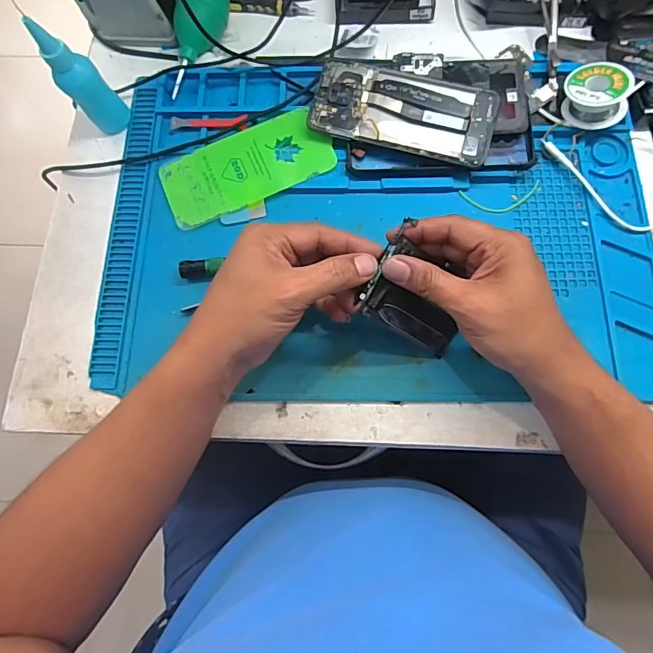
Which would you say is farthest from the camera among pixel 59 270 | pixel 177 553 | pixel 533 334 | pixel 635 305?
pixel 177 553

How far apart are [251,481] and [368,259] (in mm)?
336

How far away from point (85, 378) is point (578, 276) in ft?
1.404

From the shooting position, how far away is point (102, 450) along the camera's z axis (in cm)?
33.0

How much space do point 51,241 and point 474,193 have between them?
38.9 centimetres

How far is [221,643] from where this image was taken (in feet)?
0.919

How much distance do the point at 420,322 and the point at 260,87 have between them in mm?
282

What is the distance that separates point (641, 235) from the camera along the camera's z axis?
1.305 feet

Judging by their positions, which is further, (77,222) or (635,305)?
(77,222)

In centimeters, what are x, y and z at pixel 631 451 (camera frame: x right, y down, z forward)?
(19.5, 7.7, 30.9)

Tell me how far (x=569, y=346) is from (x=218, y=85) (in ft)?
1.290

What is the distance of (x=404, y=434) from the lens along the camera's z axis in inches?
15.21

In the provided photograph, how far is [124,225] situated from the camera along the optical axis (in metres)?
0.436

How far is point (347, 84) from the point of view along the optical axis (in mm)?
413

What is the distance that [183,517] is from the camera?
568mm

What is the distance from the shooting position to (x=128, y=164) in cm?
44.3

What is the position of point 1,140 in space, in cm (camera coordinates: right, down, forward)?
(-96.0, -56.1, 138.0)

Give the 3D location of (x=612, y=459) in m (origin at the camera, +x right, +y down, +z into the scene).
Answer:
(0.188, 0.084, 0.318)

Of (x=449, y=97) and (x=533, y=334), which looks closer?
(x=533, y=334)

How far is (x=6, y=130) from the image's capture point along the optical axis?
1385 millimetres

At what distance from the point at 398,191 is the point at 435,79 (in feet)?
0.359

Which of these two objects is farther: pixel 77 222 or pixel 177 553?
pixel 177 553

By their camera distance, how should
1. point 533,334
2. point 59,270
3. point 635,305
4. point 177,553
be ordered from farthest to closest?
point 177,553
point 59,270
point 635,305
point 533,334
